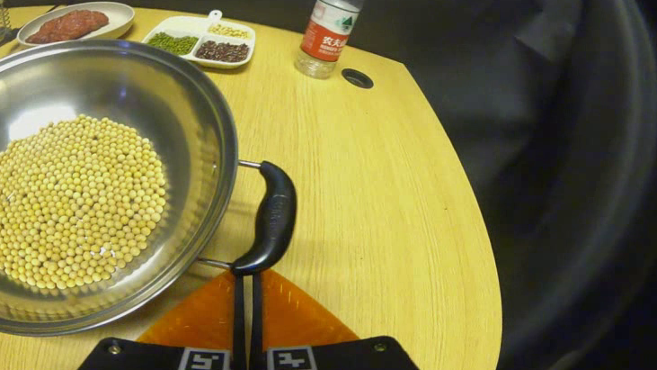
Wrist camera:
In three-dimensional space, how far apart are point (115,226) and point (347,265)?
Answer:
About 17.6 cm
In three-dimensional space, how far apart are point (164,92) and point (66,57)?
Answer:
About 11.4 cm
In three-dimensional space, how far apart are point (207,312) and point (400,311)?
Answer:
About 17.4 cm
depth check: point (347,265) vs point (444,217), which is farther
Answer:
Point (444,217)
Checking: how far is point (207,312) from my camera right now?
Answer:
About 9.5 cm
